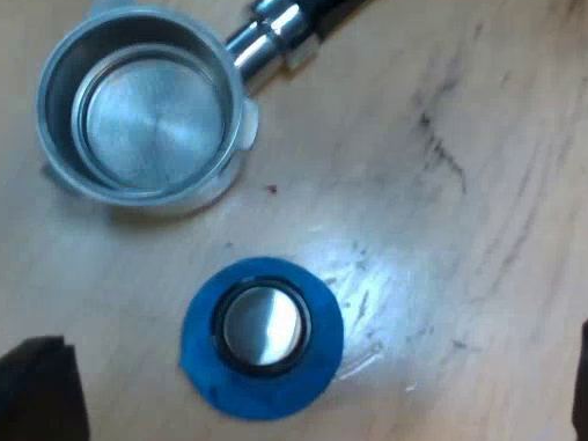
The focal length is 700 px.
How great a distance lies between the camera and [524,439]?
223mm

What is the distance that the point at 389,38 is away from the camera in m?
0.25

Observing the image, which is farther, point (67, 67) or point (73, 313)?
point (73, 313)

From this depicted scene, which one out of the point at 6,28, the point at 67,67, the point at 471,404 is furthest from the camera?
the point at 6,28

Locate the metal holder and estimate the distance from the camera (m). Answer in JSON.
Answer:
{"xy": [149, 119], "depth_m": 0.218}

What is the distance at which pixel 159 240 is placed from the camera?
0.757ft

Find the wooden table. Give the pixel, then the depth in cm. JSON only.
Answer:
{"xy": [490, 160], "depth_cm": 24.3}

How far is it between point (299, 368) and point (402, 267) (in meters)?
0.05

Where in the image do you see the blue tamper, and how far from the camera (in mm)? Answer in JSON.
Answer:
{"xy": [262, 336], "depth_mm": 156}

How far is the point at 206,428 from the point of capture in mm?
218

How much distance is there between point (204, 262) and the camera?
23.0 cm

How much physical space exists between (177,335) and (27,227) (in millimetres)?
60

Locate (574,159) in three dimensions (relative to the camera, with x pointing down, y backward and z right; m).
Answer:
(-0.021, -0.244, 0.098)

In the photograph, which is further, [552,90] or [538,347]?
[552,90]

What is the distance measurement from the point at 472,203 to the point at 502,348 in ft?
0.16

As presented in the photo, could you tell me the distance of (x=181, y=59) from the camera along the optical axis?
0.21m

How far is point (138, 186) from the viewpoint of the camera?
8.41 inches

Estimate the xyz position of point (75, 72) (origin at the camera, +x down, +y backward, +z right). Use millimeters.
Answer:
(-43, -207, -63)

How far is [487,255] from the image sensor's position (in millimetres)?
235
